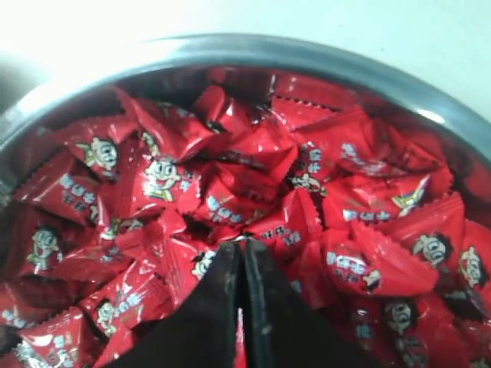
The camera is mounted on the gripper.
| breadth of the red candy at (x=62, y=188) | 2.5 cm |
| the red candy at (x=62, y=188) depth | 13.8 cm |
